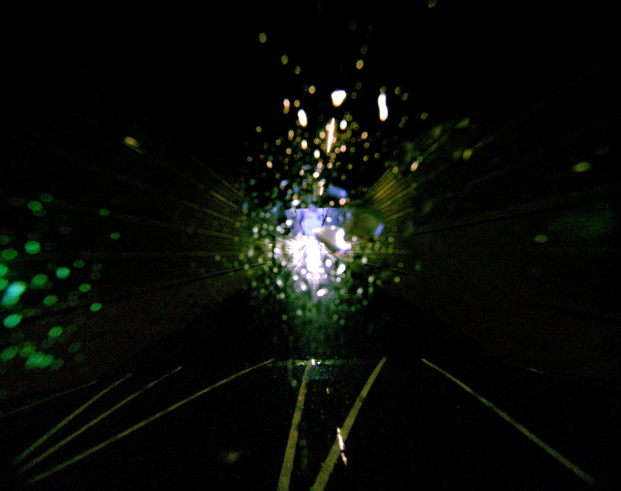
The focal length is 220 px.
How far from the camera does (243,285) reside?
25.7 feet

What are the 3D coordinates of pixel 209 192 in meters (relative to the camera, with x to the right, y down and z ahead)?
(-2.48, -1.33, 5.29)

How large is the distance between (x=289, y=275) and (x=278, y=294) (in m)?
4.16

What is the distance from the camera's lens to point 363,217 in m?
10.0

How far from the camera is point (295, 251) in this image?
29.6m

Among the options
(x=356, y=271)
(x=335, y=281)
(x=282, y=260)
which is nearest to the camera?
(x=335, y=281)

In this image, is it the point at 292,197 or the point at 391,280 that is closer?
the point at 391,280

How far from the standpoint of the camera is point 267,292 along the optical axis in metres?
7.72

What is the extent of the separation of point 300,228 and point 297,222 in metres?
8.58

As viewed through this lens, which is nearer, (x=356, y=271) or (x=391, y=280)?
(x=391, y=280)

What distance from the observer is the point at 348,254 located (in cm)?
1435

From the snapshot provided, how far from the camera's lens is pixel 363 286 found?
8.30 metres

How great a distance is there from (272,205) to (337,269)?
576 cm

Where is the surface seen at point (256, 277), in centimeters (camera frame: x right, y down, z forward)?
(-245, 133, 966)

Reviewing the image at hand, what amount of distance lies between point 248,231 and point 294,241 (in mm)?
19979

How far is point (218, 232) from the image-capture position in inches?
230

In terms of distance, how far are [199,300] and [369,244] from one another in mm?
6469

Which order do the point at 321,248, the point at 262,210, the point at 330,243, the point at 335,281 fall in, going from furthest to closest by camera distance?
the point at 321,248 > the point at 330,243 > the point at 262,210 > the point at 335,281

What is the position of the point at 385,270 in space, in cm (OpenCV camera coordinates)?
(236, 72, 698)

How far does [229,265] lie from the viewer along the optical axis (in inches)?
257

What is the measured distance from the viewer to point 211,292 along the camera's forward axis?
17.7 feet

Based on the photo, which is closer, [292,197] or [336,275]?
[336,275]

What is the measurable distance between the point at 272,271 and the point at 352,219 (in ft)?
18.8
